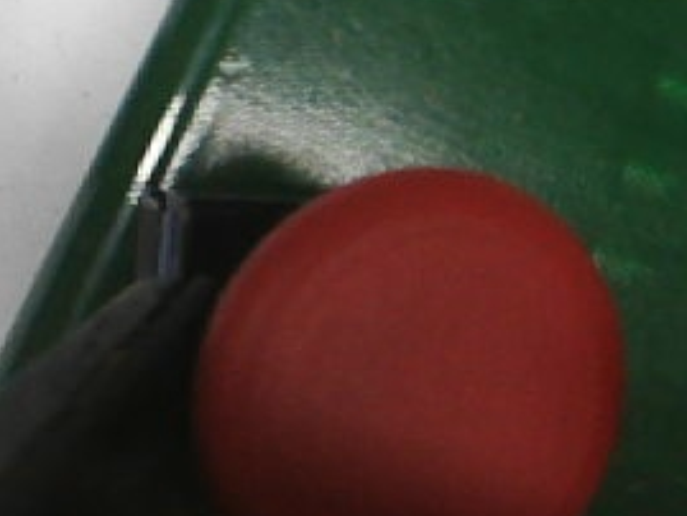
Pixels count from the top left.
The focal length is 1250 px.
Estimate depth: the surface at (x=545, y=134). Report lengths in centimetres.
18.9 centimetres
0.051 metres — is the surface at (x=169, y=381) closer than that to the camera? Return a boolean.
false
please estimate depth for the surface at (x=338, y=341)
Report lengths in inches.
4.1 inches
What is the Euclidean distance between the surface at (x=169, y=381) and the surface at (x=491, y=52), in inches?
3.7 inches
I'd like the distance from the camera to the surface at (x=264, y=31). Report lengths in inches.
7.1 inches
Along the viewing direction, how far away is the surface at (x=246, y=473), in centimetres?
10.4 centimetres
